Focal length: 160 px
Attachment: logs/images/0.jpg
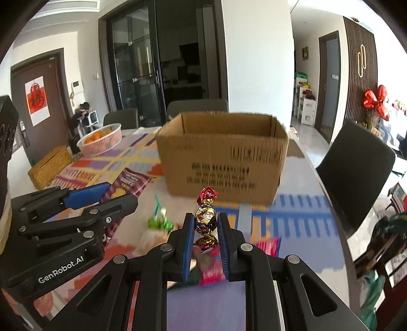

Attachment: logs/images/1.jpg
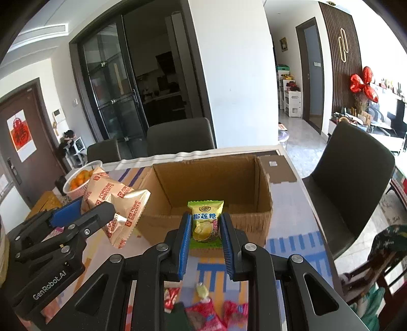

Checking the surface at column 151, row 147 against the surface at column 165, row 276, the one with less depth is the surface at column 165, row 276.
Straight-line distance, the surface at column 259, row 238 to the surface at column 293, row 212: 0.179 meters.
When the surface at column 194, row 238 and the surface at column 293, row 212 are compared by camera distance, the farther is the surface at column 293, row 212.
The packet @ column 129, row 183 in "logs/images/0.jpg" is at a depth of 0.143 meters.
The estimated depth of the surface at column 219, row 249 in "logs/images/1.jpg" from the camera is 0.264 meters.
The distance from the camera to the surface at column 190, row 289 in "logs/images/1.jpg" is 0.245 meters.
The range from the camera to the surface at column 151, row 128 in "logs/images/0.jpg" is 0.792 meters.
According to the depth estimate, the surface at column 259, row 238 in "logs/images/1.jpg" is 0.224 meters from the camera.
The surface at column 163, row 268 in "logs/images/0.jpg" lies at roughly 0.061 meters from the camera.
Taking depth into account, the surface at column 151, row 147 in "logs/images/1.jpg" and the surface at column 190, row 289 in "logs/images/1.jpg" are 0.741 meters apart.
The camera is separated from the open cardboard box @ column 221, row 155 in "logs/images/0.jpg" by 0.258 meters.
